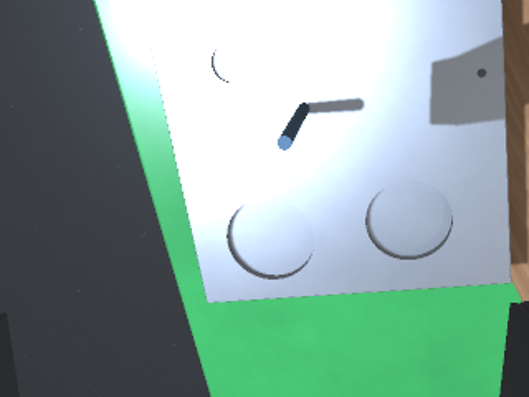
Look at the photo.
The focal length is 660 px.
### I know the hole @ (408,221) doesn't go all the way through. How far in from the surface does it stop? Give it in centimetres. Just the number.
0.5

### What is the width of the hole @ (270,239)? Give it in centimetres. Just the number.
4.7

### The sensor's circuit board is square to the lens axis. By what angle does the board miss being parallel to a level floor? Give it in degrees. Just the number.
22

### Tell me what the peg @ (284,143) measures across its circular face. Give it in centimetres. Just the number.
0.6

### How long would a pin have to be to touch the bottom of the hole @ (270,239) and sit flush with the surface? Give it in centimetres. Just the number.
0.5

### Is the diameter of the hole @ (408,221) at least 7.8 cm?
No.

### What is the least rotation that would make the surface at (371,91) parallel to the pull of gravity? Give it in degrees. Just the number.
90

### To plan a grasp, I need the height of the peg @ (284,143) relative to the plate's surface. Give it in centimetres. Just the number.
6.4

